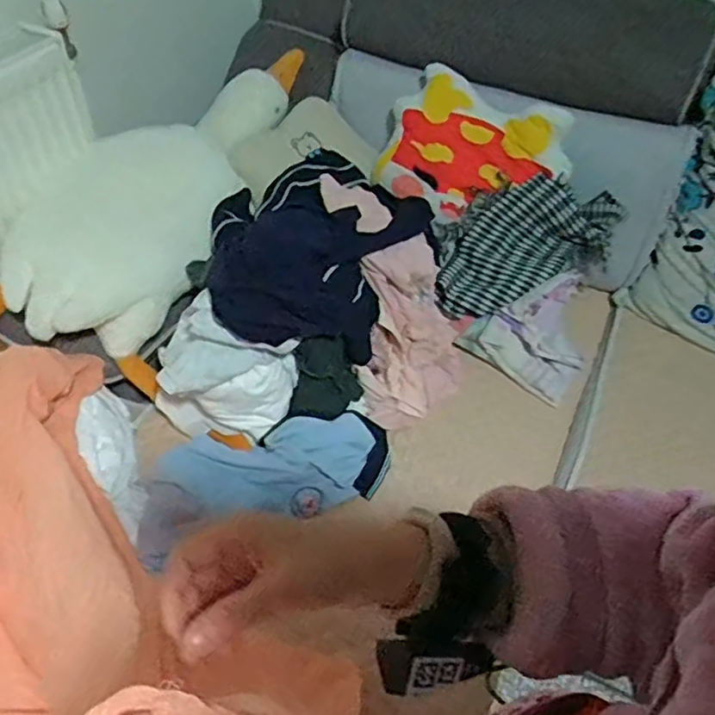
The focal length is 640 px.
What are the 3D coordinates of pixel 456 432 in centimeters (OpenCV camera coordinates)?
(18.4, 13.9, 120.3)

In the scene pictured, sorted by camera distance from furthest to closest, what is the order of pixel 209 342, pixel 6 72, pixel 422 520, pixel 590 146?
pixel 590 146 > pixel 6 72 > pixel 209 342 > pixel 422 520

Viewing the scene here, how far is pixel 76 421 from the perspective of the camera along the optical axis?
102.9 cm

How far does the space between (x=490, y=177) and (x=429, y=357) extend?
1.375ft

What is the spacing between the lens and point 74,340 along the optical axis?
1.08 meters

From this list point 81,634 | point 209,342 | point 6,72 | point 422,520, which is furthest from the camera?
point 6,72

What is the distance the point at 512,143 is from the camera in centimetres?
130.6

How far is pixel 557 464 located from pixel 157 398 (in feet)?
2.47

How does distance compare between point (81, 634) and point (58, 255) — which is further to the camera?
point (58, 255)

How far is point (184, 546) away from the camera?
1.130 ft

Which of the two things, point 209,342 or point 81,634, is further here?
point 209,342

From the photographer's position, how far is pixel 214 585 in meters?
0.36

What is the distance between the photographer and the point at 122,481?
3.383 feet

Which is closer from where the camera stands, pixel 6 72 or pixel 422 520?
pixel 422 520

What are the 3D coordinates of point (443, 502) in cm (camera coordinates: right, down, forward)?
(15.3, 25.9, 115.1)

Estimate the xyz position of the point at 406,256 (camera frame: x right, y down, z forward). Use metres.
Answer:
(0.090, -0.187, 1.188)

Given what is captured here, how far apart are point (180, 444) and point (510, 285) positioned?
2.281ft

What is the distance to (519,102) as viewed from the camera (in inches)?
50.62

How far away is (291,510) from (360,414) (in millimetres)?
208

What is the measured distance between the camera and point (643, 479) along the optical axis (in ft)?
4.21

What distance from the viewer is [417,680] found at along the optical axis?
1.220 feet

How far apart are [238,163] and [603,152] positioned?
2.432 feet

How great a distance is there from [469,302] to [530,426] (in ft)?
0.87
